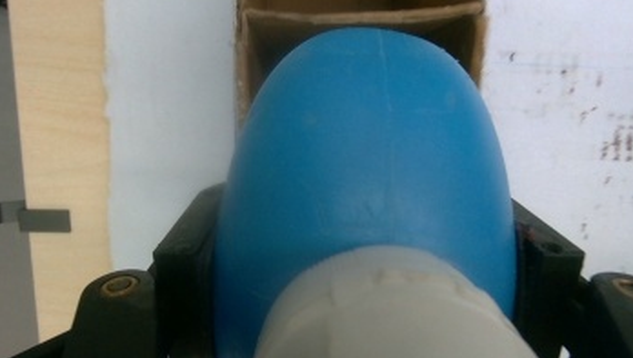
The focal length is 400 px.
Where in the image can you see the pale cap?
(388,328)

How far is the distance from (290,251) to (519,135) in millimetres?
325

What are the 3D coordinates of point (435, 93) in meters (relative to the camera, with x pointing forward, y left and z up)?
(0.082, -0.025, 0.018)

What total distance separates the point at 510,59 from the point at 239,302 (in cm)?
33.1

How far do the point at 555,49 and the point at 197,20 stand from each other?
0.966ft

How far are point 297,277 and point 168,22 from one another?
0.313 metres

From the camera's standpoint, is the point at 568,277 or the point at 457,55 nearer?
the point at 568,277

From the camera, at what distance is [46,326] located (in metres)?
0.367

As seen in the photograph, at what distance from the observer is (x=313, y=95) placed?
0.080 metres

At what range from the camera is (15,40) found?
1.063 ft

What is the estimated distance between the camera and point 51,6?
1.051ft

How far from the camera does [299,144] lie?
0.076m

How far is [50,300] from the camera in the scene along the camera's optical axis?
1.192 feet

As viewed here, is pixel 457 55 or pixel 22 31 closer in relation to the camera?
pixel 457 55

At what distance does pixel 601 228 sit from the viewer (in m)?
0.356

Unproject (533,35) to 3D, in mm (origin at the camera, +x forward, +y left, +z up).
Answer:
(325, -177, 117)

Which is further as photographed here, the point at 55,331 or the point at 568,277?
the point at 55,331

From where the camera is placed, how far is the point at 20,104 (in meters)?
0.333
